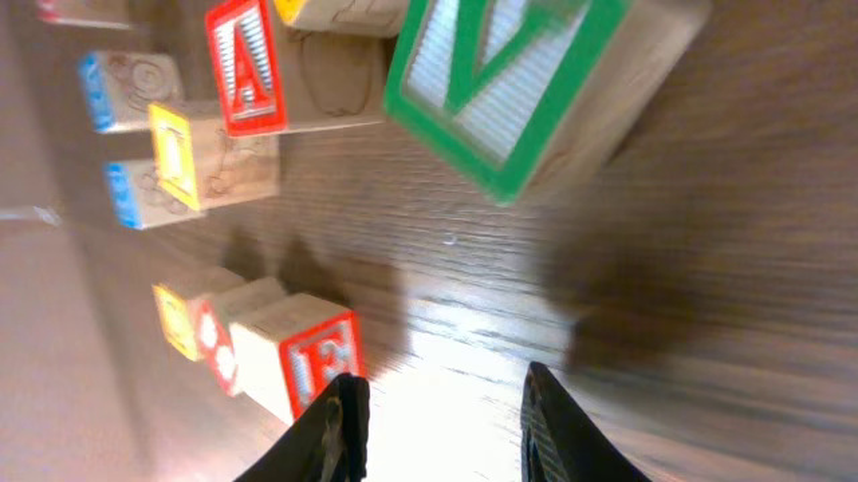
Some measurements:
Discarding the one that sits lower in the picture, which of the yellow-faced cube @ <219, 169> or the red-faced cube @ <296, 340> is kept?
(A) the yellow-faced cube (B) the red-faced cube
Answer: A
Mirror the photo across its vertical centre line. From the yellow-faced cube @ <219, 169>, which way is the green-bordered cube @ <526, 81> now, right or left?
(A) left (B) right
Answer: A
To spot the red-faced cube @ <296, 340> near the end of an edge-to-edge sweep of the photo, should the sweep begin at the left or right edge?
(A) left (B) right
Answer: B
If they were exactly equal in size, which would fill more of the frame: the green-bordered cube @ <526, 81> or the yellow-faced cube @ <219, 169>?
(A) the yellow-faced cube (B) the green-bordered cube
Answer: B
If y coordinates were measured upward from the bottom edge of the photo, which of the green-bordered cube @ <526, 81> or the red-faced cube @ <296, 340> would have the smaller y?
(A) the green-bordered cube (B) the red-faced cube
Answer: B
If a function returns true when its first argument is farther from the camera, does `check(the green-bordered cube @ <526, 81>, the red-faced cube @ <296, 340>)` return true?
(A) no (B) yes
Answer: A
